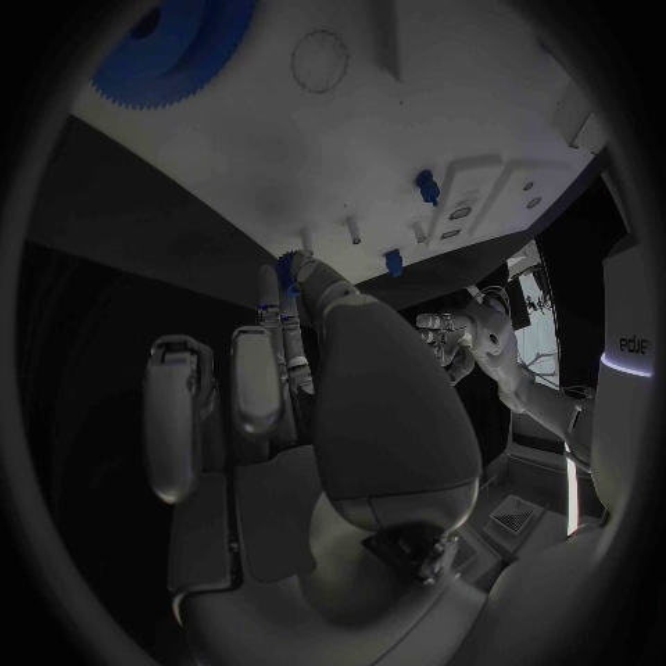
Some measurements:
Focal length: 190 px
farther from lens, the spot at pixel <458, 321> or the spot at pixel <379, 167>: spot at pixel <458, 321>
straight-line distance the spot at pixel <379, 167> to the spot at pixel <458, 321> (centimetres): 29.3
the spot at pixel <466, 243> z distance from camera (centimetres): 22.1
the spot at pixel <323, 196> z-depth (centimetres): 11.7
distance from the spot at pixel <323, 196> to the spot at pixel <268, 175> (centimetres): 4.1
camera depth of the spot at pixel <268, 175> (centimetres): 9.0
